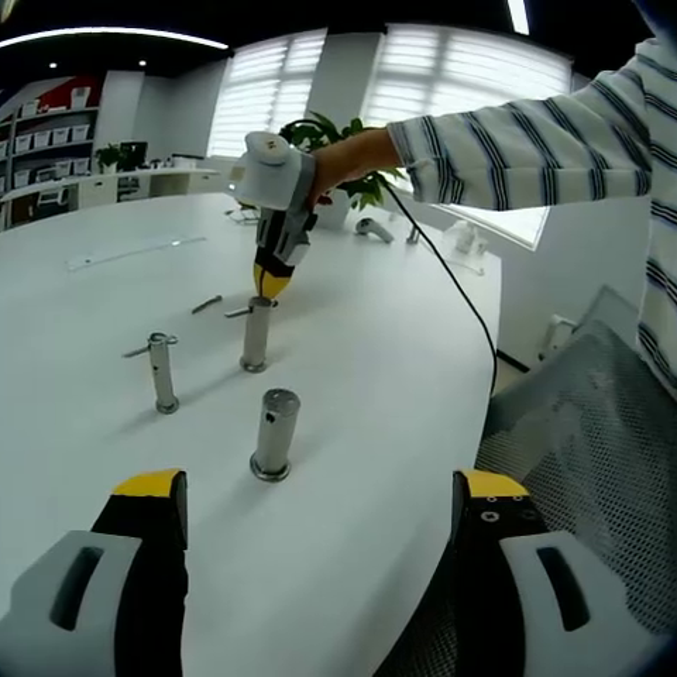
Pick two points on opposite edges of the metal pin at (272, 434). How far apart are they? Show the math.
True size ≈ 1.9 cm
Endpoints: (259, 432), (292, 438)
Size in pixels = √((292 - 259)² + (438 - 432)²) = 34 px
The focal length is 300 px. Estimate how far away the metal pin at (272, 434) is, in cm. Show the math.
Depth = focal length · true size / size in pixels = 300 · 1.9 / 34 = 16.8 cm
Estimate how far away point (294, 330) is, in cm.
33.4
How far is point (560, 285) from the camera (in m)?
1.707
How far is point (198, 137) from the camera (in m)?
3.398
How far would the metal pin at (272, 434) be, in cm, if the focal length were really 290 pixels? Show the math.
Depth = focal length · true size / size in pixels = 290 · 1.9 / 34 = 16.2 cm
